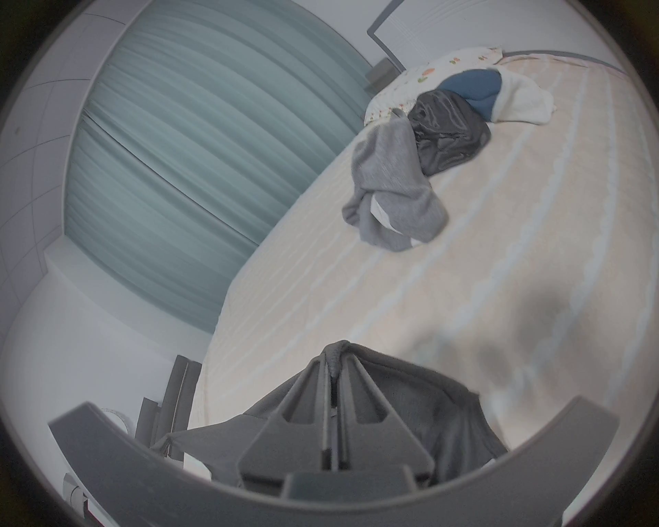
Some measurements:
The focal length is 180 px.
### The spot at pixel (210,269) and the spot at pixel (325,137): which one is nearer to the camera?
The spot at pixel (325,137).

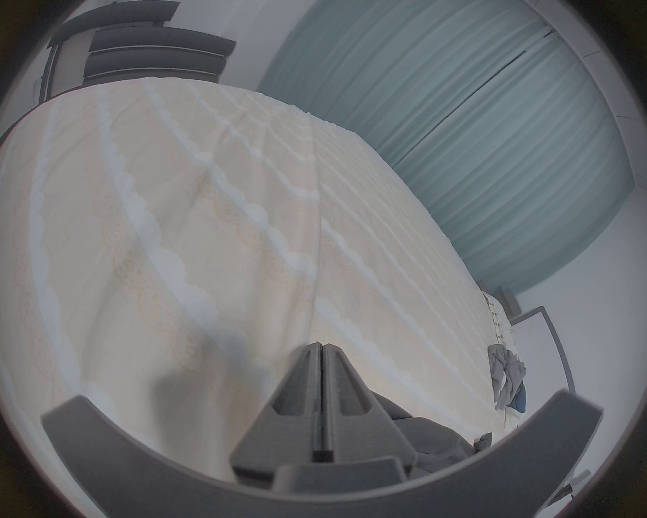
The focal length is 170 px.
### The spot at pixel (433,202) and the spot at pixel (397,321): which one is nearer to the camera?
The spot at pixel (397,321).

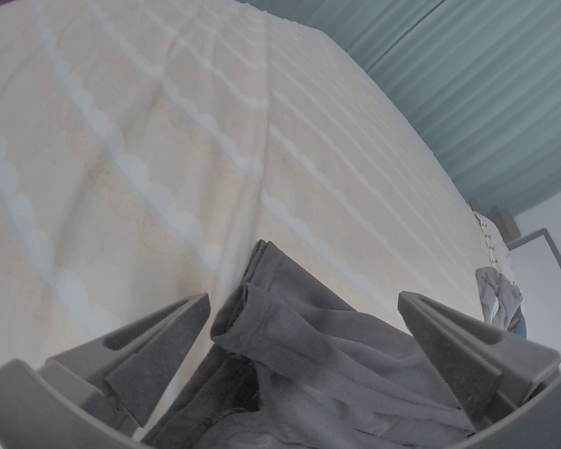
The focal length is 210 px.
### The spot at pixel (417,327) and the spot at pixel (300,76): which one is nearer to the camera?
The spot at pixel (417,327).

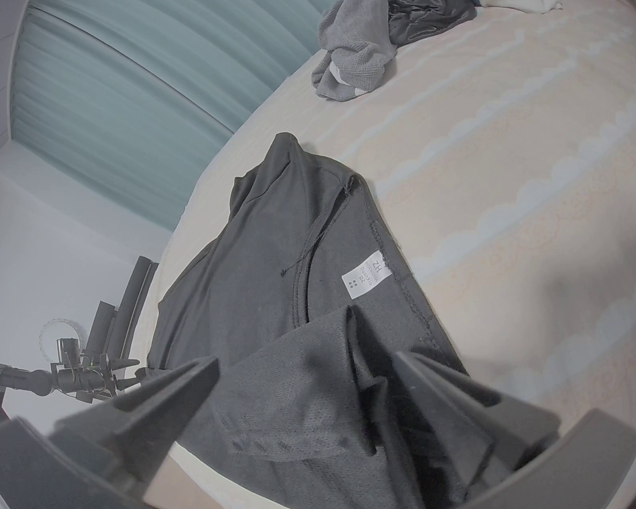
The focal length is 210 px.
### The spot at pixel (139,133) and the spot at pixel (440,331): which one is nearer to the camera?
The spot at pixel (440,331).

